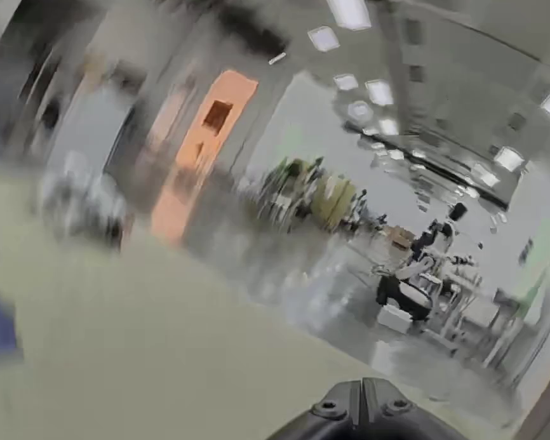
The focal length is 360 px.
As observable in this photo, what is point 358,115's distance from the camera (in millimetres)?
7383

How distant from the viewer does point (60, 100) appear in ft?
8.240

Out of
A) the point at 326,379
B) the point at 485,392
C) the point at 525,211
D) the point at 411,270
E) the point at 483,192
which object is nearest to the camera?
the point at 326,379

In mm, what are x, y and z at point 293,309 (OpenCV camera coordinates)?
(130, 688, 2742)

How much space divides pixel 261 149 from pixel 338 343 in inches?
221.96

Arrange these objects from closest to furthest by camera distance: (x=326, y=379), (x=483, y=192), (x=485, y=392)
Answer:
1. (x=326, y=379)
2. (x=485, y=392)
3. (x=483, y=192)

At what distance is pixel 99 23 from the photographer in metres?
6.211

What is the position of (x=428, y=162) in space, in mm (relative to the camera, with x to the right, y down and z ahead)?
(3147, -1220, 6965)

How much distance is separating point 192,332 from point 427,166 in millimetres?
7050

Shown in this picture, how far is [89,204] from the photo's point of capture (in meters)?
1.055

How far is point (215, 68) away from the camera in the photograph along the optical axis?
25.588 ft

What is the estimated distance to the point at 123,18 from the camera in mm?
6471

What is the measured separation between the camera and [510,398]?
262.9 centimetres

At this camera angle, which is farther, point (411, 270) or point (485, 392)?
point (411, 270)

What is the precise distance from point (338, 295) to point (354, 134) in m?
4.504

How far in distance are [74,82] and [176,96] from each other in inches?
218.18

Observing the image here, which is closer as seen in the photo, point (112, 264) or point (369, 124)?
point (112, 264)

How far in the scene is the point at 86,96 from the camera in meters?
2.508

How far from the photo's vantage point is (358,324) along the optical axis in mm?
3070

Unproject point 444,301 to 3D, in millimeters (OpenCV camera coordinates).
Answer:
(2122, 1050, 4142)

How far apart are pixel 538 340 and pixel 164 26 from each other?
8.700 metres

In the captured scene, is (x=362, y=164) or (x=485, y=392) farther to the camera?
(x=362, y=164)

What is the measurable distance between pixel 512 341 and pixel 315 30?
7.204 m
